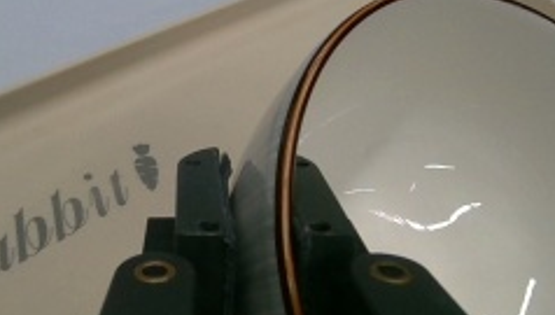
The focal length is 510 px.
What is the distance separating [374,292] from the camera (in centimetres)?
6.7

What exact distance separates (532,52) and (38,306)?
0.141m

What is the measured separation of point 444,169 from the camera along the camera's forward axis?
148 mm

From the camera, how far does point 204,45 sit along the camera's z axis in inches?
8.82

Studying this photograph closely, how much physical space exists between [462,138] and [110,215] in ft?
0.357

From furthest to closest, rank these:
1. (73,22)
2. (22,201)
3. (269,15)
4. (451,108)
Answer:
(269,15), (73,22), (22,201), (451,108)

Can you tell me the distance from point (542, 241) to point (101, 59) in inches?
6.36

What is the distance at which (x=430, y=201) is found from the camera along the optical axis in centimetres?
15.6

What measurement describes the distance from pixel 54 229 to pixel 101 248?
17 mm

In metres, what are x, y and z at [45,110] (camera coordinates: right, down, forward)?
(-0.087, -0.018, 0.178)

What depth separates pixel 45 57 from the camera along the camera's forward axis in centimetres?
19.8

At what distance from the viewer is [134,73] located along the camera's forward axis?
0.663ft

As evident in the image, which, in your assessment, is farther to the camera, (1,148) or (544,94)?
(1,148)

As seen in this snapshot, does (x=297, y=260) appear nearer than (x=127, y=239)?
Yes

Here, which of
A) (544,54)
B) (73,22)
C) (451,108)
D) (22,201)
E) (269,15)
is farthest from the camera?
(269,15)

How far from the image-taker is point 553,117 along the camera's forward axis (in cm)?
12.6

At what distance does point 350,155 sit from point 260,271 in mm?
72

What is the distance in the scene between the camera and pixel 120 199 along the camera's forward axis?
0.169 m

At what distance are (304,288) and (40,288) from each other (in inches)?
4.13

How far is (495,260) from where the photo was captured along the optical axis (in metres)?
0.166

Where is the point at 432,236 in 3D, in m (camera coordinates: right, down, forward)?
(0.046, 0.024, 0.165)

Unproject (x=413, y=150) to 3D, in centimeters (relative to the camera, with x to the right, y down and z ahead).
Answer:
(3.6, -0.2, 14.4)

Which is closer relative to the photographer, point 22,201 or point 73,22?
point 22,201
